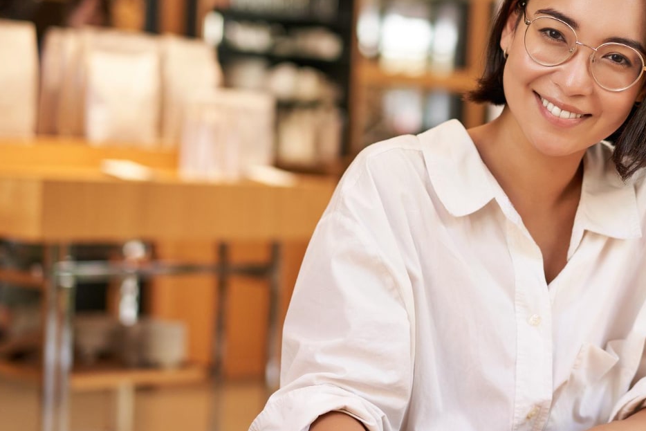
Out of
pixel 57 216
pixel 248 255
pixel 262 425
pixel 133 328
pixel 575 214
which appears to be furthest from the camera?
pixel 248 255

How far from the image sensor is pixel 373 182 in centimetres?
138

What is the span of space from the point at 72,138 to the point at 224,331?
741 mm

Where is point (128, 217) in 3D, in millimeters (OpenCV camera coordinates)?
(-461, 5, 2931)

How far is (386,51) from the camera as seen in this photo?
665 cm

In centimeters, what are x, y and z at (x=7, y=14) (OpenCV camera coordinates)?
(-140, -89, 552)

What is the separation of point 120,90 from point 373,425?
2411 millimetres

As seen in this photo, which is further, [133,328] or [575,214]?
[133,328]

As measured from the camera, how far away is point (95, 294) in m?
5.85

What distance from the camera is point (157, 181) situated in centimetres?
299

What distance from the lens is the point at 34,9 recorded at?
5627 mm

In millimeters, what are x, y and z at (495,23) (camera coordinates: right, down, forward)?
(221, -246, 1561)

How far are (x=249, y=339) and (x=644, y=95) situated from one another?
452 centimetres

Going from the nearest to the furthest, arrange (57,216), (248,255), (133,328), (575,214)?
(575,214)
(57,216)
(133,328)
(248,255)

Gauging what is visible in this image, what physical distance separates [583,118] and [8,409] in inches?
165

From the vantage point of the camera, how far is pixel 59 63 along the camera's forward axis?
11.8 ft

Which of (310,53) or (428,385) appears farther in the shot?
(310,53)

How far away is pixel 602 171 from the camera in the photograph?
1.55 metres

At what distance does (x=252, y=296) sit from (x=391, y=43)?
172cm

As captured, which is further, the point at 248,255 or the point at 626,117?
the point at 248,255

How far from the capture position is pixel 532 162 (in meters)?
1.49

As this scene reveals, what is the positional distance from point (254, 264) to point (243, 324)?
7.57ft

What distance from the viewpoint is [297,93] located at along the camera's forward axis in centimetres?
604
